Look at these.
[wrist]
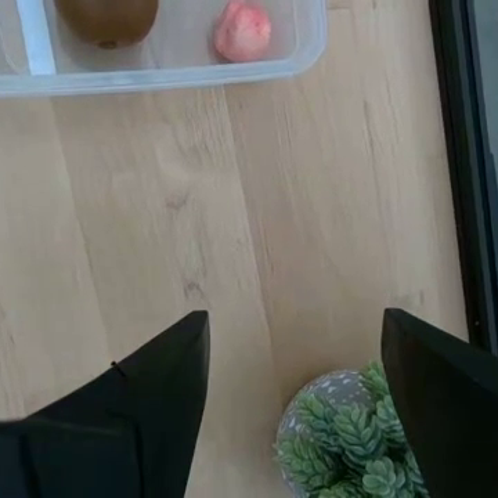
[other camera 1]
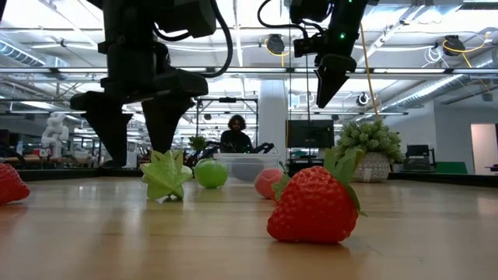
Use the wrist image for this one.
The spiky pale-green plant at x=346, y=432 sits 11.0 cm from the gripper's fingertips.
